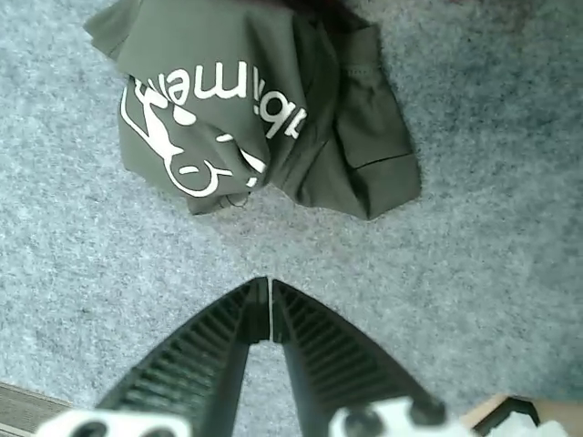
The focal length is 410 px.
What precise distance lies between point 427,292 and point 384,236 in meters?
0.041

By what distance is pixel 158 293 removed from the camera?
27.5 cm

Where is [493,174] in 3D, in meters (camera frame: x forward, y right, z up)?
(0.220, 0.108, 0.024)

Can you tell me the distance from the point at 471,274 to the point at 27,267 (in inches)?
11.55

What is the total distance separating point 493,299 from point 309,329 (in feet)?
0.539

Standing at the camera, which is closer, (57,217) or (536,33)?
(536,33)

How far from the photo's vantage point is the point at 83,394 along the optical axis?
30.2 centimetres

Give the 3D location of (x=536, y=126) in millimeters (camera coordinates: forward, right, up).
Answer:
(211, 126, 48)

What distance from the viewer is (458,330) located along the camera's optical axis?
0.778 ft

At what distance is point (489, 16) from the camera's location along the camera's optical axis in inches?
8.09

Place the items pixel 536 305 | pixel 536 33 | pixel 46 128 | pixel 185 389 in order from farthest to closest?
pixel 46 128 → pixel 536 305 → pixel 536 33 → pixel 185 389

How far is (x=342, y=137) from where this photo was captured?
0.219 metres

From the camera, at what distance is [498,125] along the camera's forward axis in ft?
0.704

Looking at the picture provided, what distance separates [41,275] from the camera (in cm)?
29.1

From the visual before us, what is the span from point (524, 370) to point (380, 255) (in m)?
0.102

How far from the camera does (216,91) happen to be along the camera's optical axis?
14.9 cm

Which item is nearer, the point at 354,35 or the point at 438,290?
the point at 354,35

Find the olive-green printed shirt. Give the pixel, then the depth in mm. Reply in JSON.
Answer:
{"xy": [246, 100], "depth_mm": 148}
